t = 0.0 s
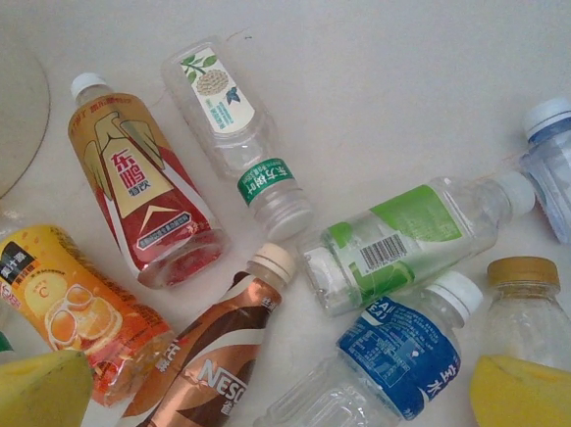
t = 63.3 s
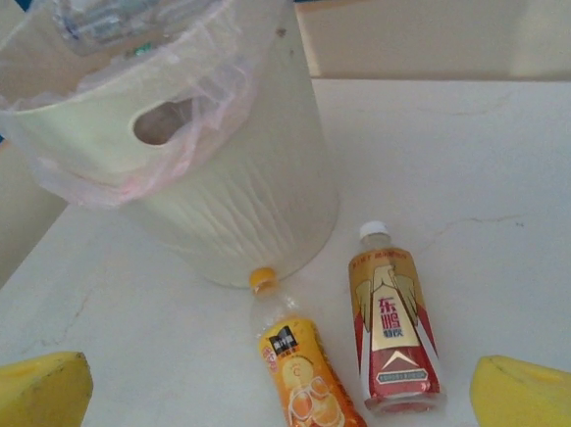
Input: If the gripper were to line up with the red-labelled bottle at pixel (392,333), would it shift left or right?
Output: Right.
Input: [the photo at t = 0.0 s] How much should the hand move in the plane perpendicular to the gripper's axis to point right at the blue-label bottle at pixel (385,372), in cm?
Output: Right 6cm and down 9cm.
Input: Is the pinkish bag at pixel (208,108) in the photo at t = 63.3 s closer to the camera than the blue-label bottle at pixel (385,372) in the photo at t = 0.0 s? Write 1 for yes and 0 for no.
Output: 0
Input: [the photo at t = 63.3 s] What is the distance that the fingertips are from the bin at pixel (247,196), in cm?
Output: About 24cm.
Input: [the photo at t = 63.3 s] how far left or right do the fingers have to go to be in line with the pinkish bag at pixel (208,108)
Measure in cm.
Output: Left 4cm.
